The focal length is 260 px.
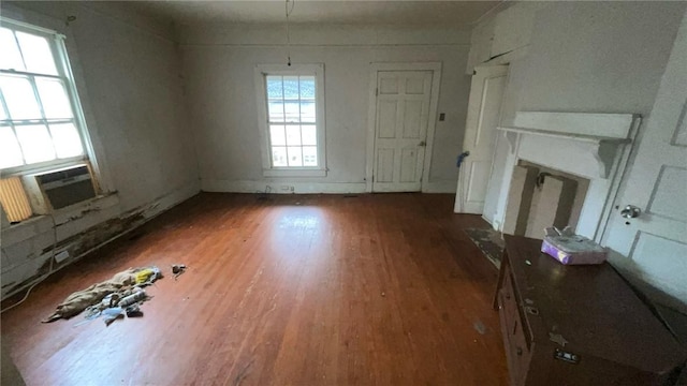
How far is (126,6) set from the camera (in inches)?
121

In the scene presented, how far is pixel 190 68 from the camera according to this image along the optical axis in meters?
4.12

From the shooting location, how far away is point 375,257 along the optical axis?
2670mm

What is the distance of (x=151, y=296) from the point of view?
6.82 ft

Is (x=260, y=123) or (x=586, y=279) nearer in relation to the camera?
(x=586, y=279)

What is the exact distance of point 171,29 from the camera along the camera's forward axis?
388 cm

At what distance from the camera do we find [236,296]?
2094 millimetres

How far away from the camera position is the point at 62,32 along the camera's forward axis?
2396 millimetres

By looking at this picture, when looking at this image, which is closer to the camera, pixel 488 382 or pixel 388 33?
pixel 488 382

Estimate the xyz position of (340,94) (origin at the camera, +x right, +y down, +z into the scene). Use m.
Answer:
(-0.04, -1.61, 4.20)

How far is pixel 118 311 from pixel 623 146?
12.0 feet

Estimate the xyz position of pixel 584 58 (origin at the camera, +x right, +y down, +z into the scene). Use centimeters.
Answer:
(181, -101, 192)

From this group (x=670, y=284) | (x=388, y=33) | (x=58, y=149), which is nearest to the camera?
(x=670, y=284)

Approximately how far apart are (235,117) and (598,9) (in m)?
4.42

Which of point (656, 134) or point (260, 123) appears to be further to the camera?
point (260, 123)

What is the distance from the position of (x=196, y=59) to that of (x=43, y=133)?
2.38 metres

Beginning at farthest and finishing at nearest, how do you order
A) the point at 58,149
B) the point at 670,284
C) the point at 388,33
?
the point at 388,33 → the point at 58,149 → the point at 670,284

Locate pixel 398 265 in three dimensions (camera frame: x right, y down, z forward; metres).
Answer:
(0.55, 0.72, 2.54)

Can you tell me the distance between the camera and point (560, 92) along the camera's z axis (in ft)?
7.06

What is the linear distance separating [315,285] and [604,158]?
229 centimetres

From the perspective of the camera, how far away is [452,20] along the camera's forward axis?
3.62m

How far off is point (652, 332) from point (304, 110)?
4.26 m

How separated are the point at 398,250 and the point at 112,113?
11.9 ft
